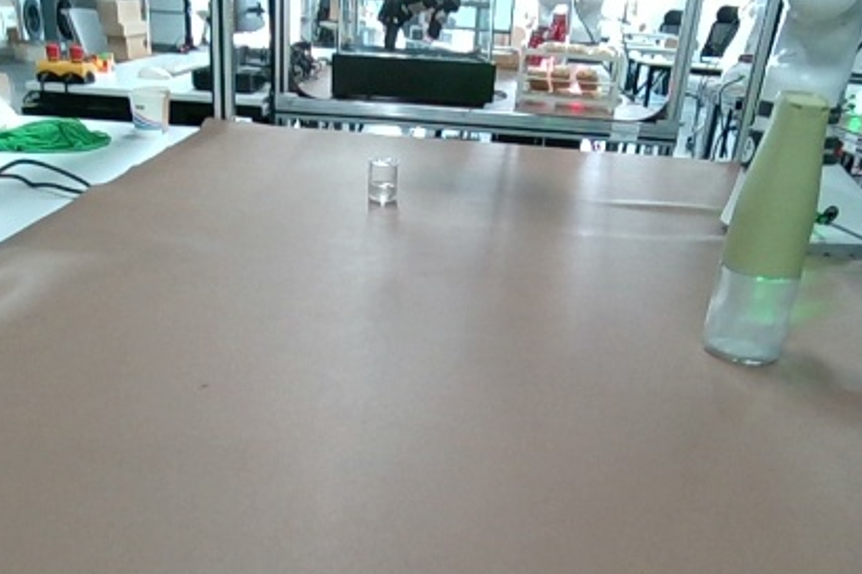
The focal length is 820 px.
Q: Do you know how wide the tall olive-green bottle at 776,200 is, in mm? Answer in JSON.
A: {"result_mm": 68}
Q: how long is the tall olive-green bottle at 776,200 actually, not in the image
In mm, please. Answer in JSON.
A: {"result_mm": 236}
